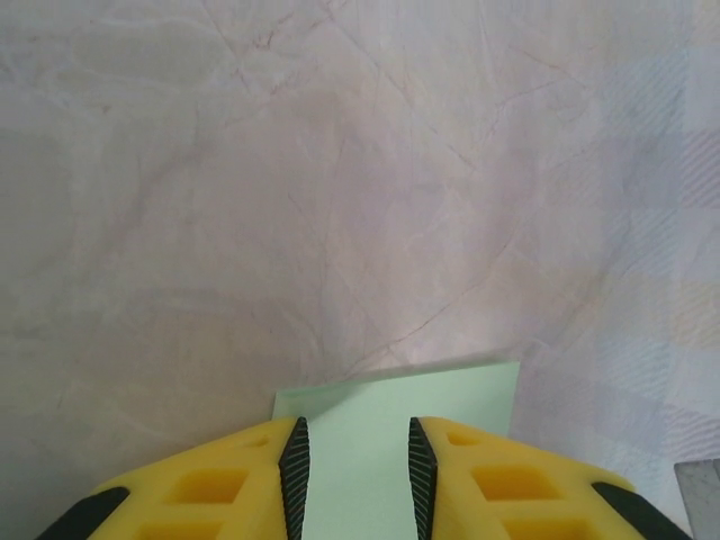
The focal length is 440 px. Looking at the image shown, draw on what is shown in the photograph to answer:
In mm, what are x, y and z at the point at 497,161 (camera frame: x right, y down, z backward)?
(44, -33, -133)

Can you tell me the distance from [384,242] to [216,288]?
43mm

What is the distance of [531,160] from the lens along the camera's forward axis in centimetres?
14.6

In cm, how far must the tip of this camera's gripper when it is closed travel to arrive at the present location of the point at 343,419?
1.2

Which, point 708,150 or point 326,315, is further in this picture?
point 708,150

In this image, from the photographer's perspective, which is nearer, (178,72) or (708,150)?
(178,72)

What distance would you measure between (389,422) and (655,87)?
21.6 cm

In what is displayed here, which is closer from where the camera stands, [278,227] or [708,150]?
[278,227]

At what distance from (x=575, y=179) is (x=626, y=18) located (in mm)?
77

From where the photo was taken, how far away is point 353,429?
0.11 metres

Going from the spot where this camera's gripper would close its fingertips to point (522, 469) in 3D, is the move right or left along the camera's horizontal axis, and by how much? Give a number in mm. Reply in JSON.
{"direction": "right", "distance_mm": 26}

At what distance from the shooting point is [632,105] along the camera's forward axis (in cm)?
20.0

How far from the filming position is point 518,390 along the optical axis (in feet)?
0.52

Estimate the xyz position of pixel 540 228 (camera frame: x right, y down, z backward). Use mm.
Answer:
(66, -15, -156)

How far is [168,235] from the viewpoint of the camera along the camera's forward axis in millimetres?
73

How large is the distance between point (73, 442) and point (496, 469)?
0.07 metres

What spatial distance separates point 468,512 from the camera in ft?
0.18

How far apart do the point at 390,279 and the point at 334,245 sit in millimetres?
20

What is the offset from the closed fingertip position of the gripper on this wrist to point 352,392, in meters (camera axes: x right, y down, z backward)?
(-0.001, -0.007, -0.012)

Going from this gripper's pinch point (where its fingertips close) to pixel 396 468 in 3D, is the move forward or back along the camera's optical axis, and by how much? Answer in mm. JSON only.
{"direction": "forward", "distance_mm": 26}

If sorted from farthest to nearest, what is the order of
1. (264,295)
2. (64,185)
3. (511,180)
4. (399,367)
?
(511,180) → (399,367) → (264,295) → (64,185)

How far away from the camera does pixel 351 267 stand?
100 millimetres

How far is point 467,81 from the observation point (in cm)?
11.9

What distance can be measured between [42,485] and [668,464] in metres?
0.41

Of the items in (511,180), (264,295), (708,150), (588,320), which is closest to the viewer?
(264,295)

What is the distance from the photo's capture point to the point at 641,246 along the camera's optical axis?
0.760 feet

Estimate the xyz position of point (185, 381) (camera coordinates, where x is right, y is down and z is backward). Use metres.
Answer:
(-0.030, 0.019, -0.078)
